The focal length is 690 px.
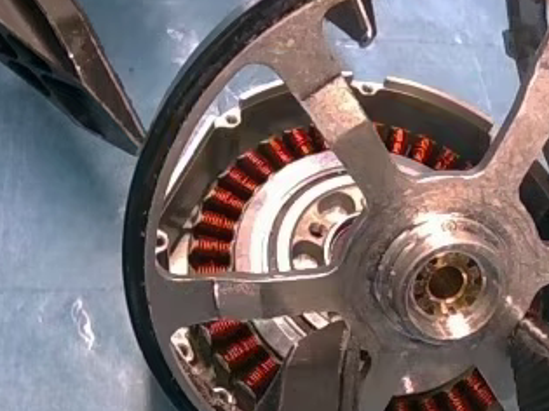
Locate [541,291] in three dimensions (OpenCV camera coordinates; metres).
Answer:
(0.041, 0.013, 0.101)

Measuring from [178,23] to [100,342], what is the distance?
0.329ft

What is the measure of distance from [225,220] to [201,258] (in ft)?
0.04

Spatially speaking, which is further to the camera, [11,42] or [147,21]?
[147,21]

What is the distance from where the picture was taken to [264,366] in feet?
0.40

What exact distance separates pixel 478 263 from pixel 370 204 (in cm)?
1.7

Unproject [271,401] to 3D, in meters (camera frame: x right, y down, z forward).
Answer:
(0.000, 0.022, 0.076)

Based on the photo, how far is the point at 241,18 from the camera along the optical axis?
0.09 metres

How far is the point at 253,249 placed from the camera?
13.4 cm

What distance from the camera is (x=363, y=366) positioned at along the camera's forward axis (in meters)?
0.10

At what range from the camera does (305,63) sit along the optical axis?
89mm

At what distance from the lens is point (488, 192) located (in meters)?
0.09

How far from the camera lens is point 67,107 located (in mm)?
154

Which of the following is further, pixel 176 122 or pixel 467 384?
pixel 467 384

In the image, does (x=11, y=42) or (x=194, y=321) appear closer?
(x=194, y=321)

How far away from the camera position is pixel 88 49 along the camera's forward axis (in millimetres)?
146
